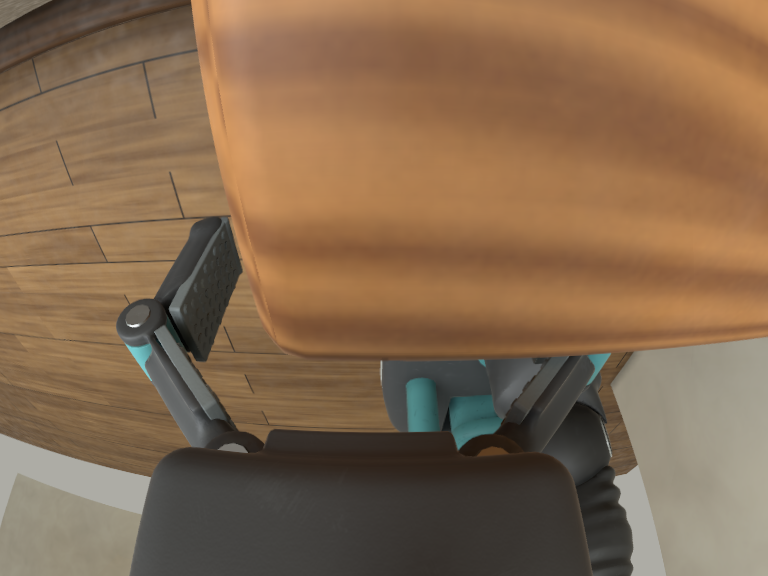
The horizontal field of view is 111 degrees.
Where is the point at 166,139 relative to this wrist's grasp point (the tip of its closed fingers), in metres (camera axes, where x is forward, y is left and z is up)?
(0.583, 0.462, 0.303)

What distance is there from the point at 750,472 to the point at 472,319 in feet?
3.852

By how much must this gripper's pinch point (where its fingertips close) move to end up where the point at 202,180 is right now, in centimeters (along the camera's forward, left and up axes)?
(65.8, 39.9, 22.3)

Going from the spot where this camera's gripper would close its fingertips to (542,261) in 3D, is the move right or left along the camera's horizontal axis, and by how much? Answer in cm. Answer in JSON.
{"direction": "right", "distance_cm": 2.8}

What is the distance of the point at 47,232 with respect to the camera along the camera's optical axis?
2.823 ft

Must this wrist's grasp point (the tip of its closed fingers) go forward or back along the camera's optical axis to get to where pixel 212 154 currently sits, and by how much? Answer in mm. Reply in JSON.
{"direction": "forward", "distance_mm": 617}

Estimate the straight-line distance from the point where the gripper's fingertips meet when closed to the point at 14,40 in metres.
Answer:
0.551

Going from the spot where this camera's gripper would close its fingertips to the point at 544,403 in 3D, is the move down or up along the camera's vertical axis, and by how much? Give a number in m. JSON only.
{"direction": "down", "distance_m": 0.040}

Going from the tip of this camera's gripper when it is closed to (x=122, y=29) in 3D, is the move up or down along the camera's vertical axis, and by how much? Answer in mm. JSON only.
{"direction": "up", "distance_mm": 492}

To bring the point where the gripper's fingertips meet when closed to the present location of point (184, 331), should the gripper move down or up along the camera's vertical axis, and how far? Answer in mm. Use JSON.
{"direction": "down", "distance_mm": 28}

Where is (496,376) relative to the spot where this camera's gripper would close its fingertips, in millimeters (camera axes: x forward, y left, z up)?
(356, -151, -131)

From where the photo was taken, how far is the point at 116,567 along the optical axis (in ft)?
9.976

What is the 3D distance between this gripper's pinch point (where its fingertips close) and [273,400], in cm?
143.0

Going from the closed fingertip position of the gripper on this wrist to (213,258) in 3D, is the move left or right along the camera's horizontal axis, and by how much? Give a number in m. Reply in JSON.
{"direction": "left", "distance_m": 0.049}

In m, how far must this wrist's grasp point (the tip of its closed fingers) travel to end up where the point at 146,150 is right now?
0.843

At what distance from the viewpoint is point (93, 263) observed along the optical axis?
94.8cm

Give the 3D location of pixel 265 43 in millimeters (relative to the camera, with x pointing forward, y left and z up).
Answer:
(35, 12, 26)

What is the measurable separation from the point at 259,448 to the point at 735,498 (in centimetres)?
124.1

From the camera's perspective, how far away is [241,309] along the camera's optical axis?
1079mm

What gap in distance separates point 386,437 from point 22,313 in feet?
5.860
